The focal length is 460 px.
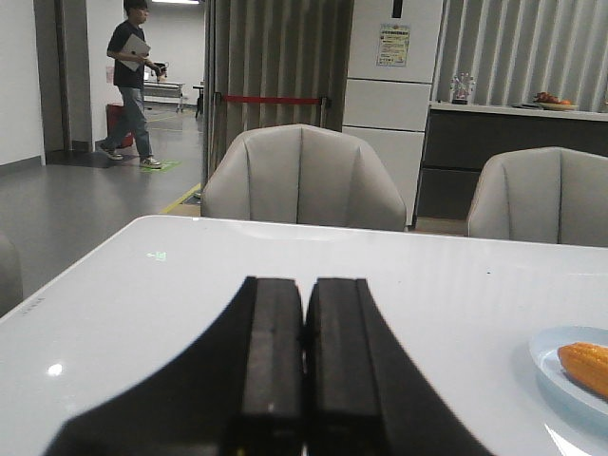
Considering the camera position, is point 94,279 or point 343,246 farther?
point 343,246

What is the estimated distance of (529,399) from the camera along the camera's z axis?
44.0 cm

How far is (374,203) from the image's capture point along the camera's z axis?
1.12 meters

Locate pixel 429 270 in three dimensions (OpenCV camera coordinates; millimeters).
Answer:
(199, 101, 742)

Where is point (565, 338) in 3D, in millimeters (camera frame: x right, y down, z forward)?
(302, 153, 544)

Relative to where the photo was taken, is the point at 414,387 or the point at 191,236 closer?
the point at 414,387

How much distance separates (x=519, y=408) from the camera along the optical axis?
42.6 centimetres

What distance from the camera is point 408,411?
7.2 centimetres

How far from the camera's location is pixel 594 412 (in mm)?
404

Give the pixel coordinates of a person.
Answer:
[132,80]

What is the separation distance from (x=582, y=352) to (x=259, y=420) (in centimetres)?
50.1

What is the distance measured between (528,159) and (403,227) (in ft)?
1.07

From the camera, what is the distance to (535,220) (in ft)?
3.50

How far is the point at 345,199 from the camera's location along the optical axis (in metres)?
1.16

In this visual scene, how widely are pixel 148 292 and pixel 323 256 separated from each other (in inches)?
11.27

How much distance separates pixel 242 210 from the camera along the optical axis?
3.693ft

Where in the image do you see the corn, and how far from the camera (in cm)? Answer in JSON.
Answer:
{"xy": [585, 367], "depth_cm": 45.9}

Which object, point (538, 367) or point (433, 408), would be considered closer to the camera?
point (433, 408)
